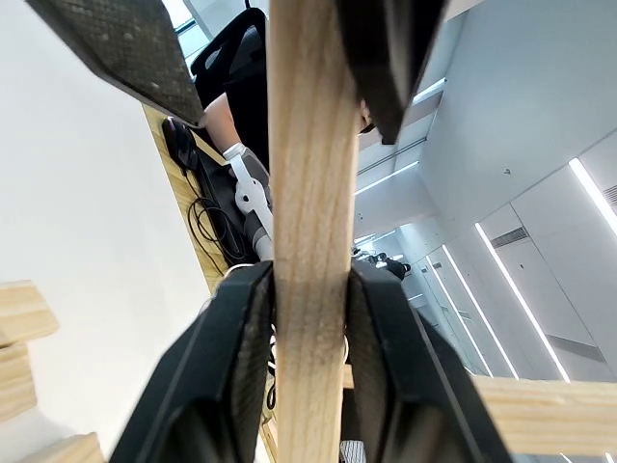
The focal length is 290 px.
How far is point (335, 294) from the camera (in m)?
0.088
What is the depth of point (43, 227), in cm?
23.1
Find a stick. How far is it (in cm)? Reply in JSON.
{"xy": [308, 231], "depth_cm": 8.3}
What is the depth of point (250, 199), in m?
0.595
